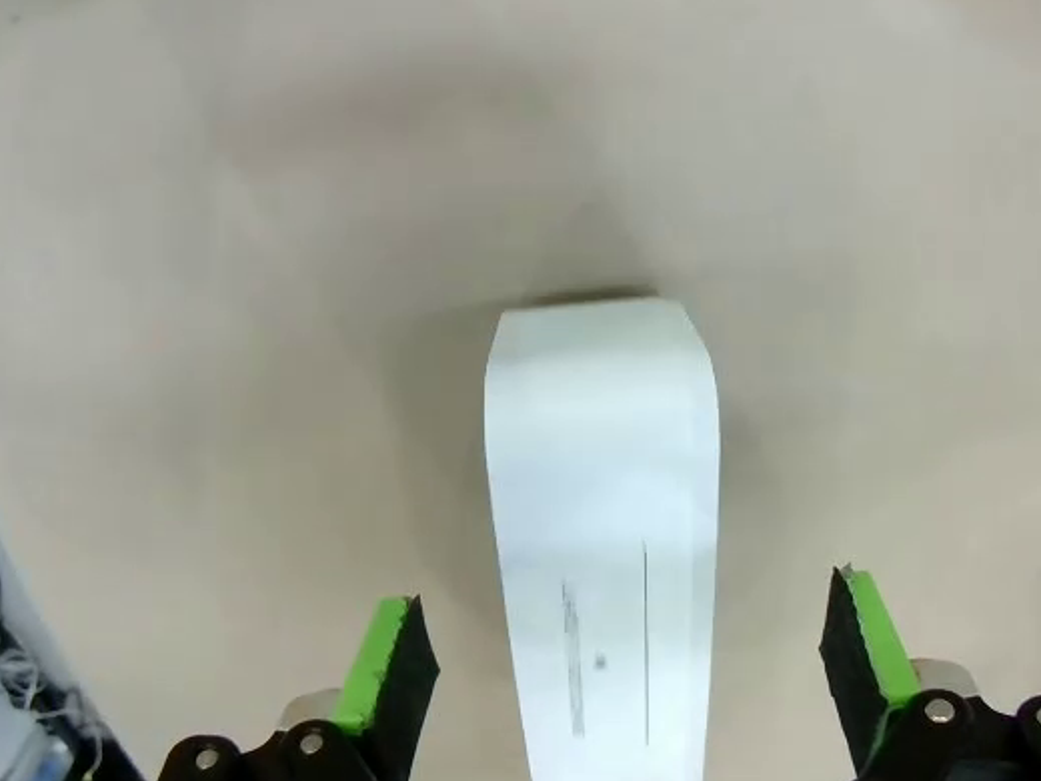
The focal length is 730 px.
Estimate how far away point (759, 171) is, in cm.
19.4
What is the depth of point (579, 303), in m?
0.205
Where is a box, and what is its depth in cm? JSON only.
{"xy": [601, 537], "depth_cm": 14.8}
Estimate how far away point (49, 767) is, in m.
1.343
